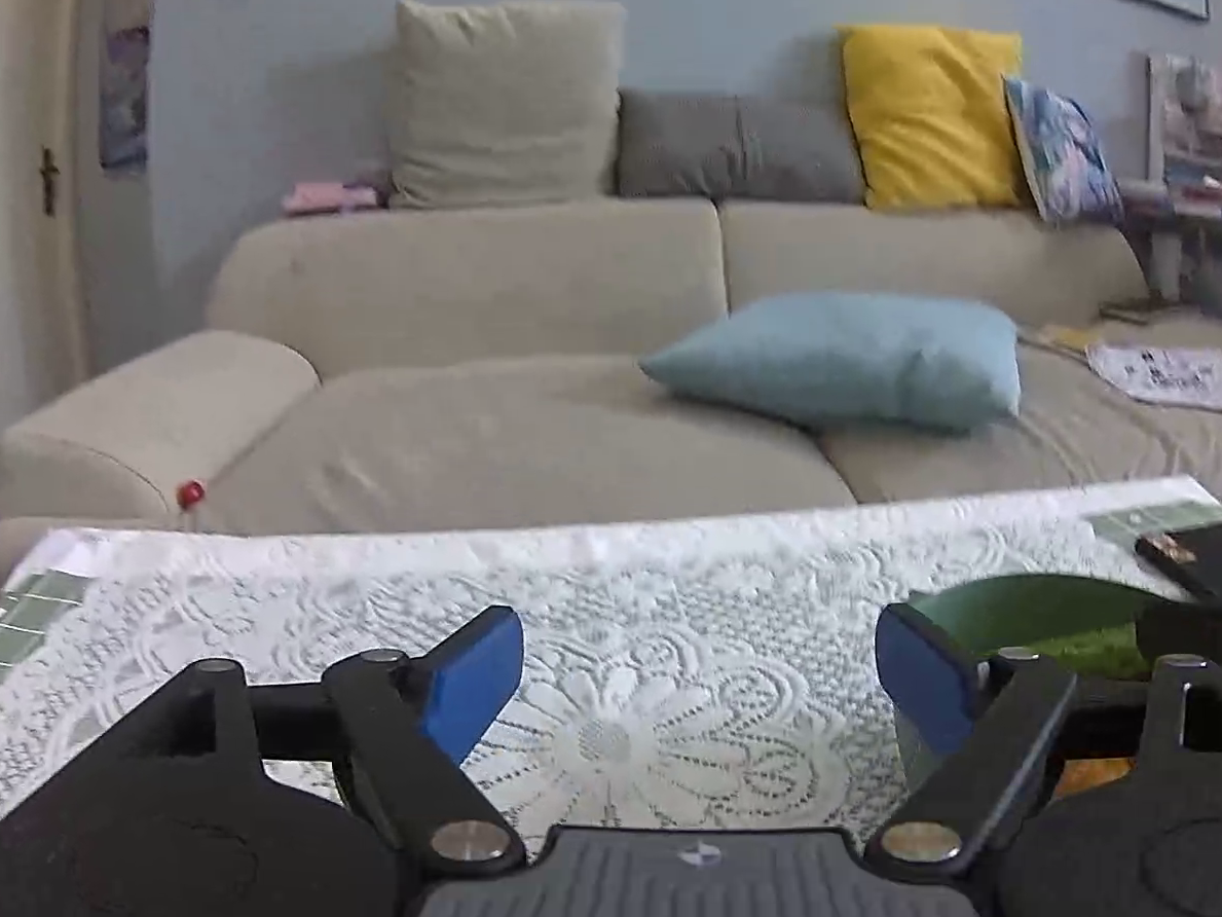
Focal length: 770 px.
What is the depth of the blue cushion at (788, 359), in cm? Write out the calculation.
Real span: about 43.6 cm
Opposite edges: (655, 355), (1017, 366)
Span in the image = sqrt((1017 - 655)^2 + (366 - 355)^2) = 362 px
Distance = focal length * real span / span in the image = 770 * 43.6 / 362 = 92.7 cm
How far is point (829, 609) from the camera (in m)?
0.523
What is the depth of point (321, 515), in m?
0.680
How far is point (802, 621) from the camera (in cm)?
50.8
